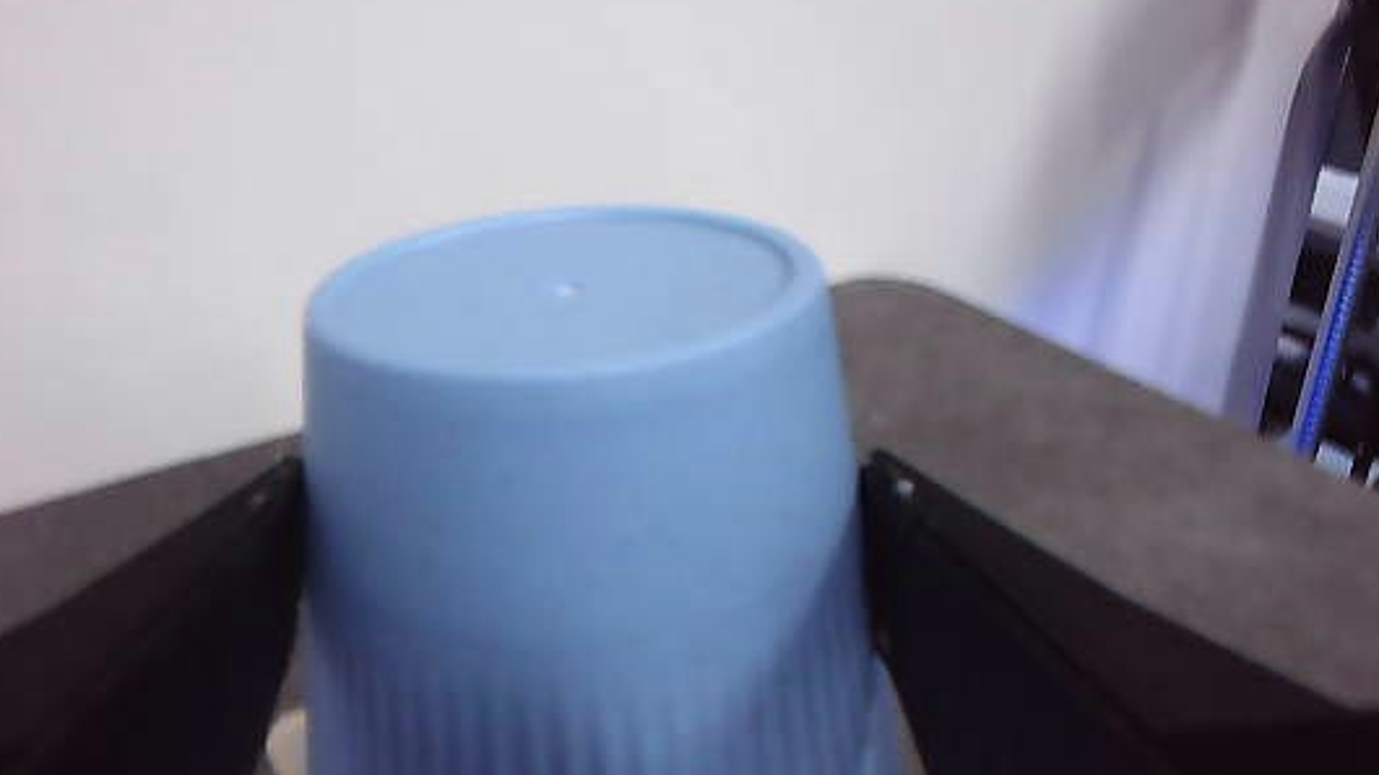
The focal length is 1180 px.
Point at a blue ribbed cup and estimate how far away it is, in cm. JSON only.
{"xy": [581, 542], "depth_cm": 10.5}
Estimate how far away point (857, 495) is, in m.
0.129
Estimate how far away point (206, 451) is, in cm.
68.4
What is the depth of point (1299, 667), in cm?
55.4
